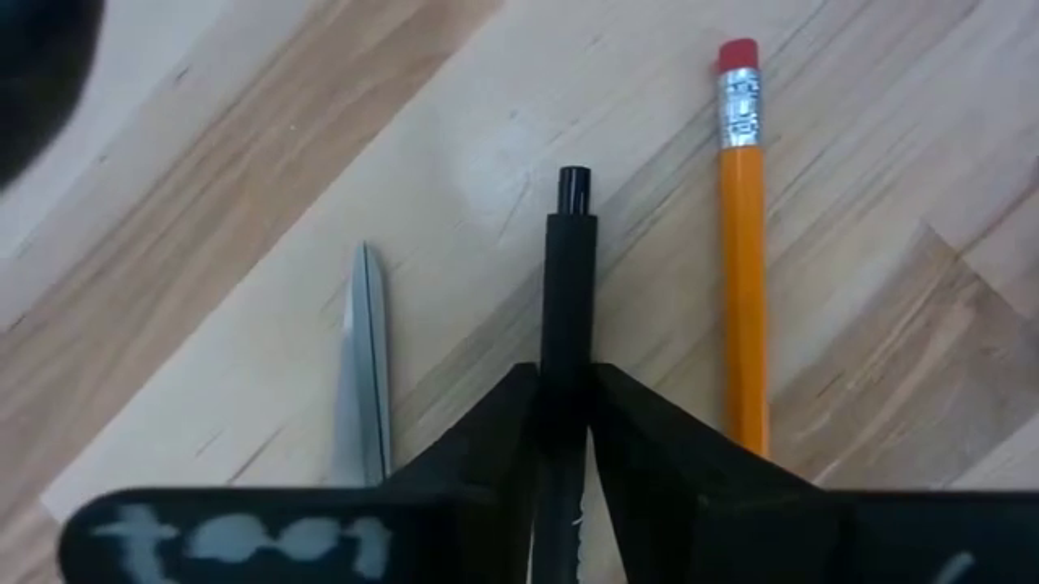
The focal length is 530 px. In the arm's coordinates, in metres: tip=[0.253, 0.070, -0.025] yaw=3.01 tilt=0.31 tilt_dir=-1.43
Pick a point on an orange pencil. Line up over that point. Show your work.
Orange pencil: at (741, 177)
Where the gripper would land: (571, 389)
Gap right in the picture ~ 0.030 m
Gap up in the picture ~ 0.040 m
Picture right, in the arm's axes = (cos(yaw), sin(yaw)) = (cos(3.01), sin(3.01)) = (-0.991, 0.131)
Picture up, in the arm's axes = (-sin(yaw), cos(yaw)) = (-0.131, -0.991)
Move = gap right * picture right + gap up * picture up = 0.030 * (-0.991, 0.131) + 0.040 * (-0.131, -0.991) = (-0.035, -0.036) m
Goal = tip + move = (0.253, 0.070) + (-0.035, -0.036) = (0.218, 0.034) m
Distance to move = sqrt((-0.035)**2 + (-0.036)**2) = 0.050 m
Lined up before moving (within 0.02 m)? 0.050 >= 0.02, so no
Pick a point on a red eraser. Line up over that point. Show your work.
Red eraser: at (737, 54)
Where the gripper would land: (571, 389)
Gap right in the picture ~ 0.030 m
Gap up in the picture ~ 0.062 m
Picture right, in the arm's axes = (cos(yaw), sin(yaw)) = (cos(3.01), sin(3.01)) = (-0.991, 0.131)
Picture up, in the arm's axes = (-sin(yaw), cos(yaw)) = (-0.131, -0.991)
Move = gap right * picture right + gap up * picture up = 0.030 * (-0.991, 0.131) + 0.062 * (-0.131, -0.991) = (-0.038, -0.058) m
Goal = tip + move = (0.253, 0.070) + (-0.038, -0.058) = (0.215, 0.012) m
Distance to move = sqrt((-0.038)**2 + (-0.058)**2) = 0.069 m
Lined up before moving (within 0.02 m)? 0.069 >= 0.02, so no
